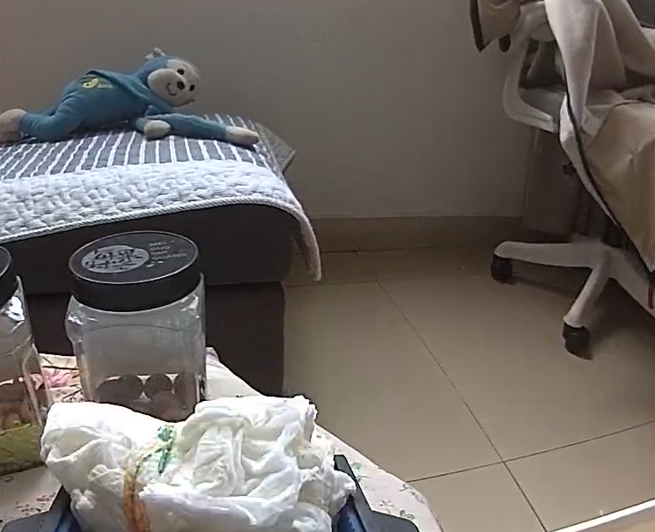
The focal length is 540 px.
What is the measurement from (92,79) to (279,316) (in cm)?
52.6

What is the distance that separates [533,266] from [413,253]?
325 millimetres

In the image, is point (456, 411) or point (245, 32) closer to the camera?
point (456, 411)

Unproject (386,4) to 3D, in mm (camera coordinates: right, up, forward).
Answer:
(165, 616, 1179)

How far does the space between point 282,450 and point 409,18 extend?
1295mm

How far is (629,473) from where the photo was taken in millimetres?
756

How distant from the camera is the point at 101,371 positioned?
344 mm

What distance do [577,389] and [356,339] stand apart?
0.450m

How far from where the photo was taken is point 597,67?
872 millimetres

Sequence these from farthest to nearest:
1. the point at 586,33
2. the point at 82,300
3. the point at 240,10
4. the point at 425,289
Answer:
the point at 425,289 → the point at 240,10 → the point at 586,33 → the point at 82,300

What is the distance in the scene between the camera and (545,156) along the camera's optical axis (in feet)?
4.539

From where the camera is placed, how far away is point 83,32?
1.005 meters

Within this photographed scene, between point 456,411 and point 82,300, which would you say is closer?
point 82,300

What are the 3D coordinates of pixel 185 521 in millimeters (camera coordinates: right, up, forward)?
(-24, -44, 84)

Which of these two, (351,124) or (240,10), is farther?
(351,124)

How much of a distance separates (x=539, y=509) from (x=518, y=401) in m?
0.243

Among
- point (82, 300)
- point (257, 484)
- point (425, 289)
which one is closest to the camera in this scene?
point (257, 484)

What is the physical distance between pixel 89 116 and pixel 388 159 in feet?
2.470

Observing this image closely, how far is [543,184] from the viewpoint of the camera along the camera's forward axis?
1.433 metres

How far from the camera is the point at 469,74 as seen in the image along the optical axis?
1307 millimetres

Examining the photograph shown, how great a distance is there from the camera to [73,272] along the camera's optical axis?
1.084 ft

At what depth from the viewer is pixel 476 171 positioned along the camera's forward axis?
1.436m

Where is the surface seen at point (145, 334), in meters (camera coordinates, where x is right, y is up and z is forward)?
(-0.118, -0.044, 0.337)
